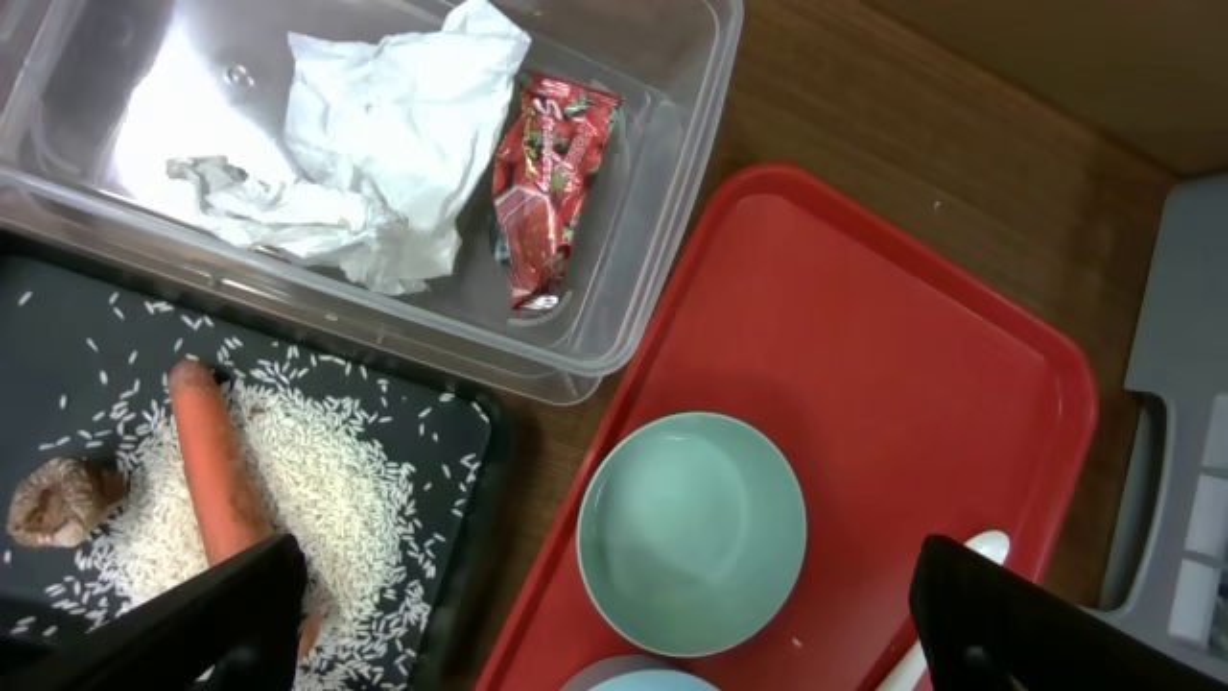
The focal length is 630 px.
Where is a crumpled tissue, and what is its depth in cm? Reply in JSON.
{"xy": [384, 133], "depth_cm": 30.1}
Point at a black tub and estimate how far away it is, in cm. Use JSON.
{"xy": [461, 478], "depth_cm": 32.8}
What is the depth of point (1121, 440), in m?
0.43
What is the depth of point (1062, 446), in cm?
40.6
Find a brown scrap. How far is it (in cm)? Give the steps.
Location: (54, 503)
Edges: (68, 457), (68, 548)
Size in the image = 548 - 457 = 91 px
Physical size ≈ 3.8 cm
Depth = focal length × physical size / size in the image = 630 × 3.8 / 91 = 26.3 cm
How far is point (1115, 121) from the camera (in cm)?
42.7
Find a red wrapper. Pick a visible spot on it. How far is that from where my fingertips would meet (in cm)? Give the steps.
Where the fingertips would meet: pixel (608, 567), depth ≈ 9.5 cm
Red wrapper: pixel (547, 183), depth ≈ 32.4 cm
Ahead = object depth - fingertip depth = 32.4 - 9.5 = 22.9 cm
Right of the fingertips ≈ -3.4 cm
Down from the fingertips ≈ -11.9 cm
Total distance = √(ahead² + right² + down²) = √(22.9² + (-3.4)² + (-11.9)²) = 26.0 cm
